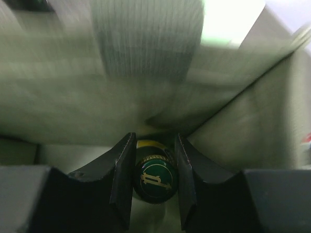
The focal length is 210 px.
A string stretched from the green bottle near (154,181) to pixel (53,172) would measure 8 cm.
Along the camera's viewing axis, the green bottle near (154,181) is 11 cm out.
Seen from the camera, pixel (4,151) lies at a depth of 25 cm.
Between pixel (144,171) and pixel (53,172), the one more in the foreground is pixel (53,172).
For pixel (200,165) versus pixel (225,7), the deeper object is pixel (225,7).
Pixel (40,149) sits 33 cm from the camera.
In the real scene, pixel (229,19) and pixel (225,7) are separated by 3 cm, point to point.
Pixel (229,19) lies at roughly 42 cm from the camera.
